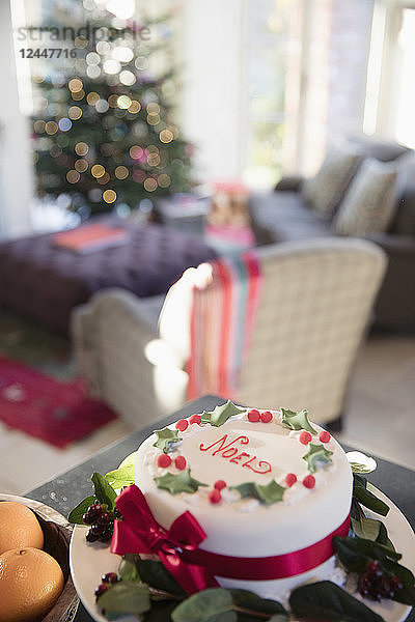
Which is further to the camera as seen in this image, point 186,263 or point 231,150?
point 231,150

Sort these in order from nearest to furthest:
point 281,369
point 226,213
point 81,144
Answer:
point 281,369 → point 81,144 → point 226,213

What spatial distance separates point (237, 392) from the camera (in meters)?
2.06

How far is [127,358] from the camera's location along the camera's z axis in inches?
89.7

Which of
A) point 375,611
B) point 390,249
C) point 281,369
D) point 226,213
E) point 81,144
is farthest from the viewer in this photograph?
point 226,213

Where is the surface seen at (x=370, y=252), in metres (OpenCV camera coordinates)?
(0.50, -0.18, 2.08)

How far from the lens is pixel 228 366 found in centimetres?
199

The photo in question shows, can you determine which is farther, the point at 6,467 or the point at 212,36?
the point at 212,36

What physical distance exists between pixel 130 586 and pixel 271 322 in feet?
4.52

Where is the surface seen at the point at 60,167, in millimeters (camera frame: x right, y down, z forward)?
(-982, -961, 4512)

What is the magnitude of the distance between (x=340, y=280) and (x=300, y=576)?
147 cm

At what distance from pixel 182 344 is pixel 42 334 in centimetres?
162

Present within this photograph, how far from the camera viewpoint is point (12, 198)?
4.63m

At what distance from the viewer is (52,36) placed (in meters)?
1.29

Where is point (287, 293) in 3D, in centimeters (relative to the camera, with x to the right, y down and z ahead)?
(23, -5, 193)

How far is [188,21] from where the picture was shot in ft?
18.6

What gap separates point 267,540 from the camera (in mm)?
635

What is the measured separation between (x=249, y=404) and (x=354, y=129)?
156 inches

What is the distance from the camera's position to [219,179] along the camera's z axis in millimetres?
5977

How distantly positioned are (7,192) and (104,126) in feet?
2.61

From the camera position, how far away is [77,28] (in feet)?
4.76

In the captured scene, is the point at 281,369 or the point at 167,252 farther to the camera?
the point at 167,252

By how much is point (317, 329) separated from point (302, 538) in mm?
1510
